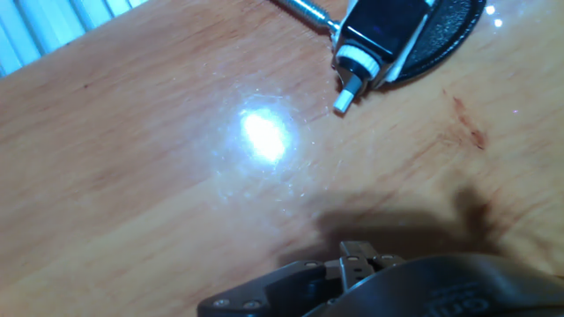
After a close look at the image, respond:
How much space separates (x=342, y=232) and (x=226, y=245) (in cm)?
10.2

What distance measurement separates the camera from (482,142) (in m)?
0.348

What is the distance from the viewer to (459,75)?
0.351 m

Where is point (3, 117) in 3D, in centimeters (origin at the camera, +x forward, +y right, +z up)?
(35.2, -25.1, 3.8)

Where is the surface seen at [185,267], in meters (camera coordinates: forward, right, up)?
(0.346, -0.088, -0.093)

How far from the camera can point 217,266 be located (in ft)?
1.134

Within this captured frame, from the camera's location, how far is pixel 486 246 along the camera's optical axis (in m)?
0.344

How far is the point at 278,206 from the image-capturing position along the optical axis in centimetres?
34.7

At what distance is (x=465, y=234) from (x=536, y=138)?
0.341ft

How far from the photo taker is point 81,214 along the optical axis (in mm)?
348

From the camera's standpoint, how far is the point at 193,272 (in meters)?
0.346

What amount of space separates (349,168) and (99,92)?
9.05 inches

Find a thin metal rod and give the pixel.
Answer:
(303, 9)

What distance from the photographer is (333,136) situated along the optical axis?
1.147ft

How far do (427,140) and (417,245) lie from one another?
0.091m
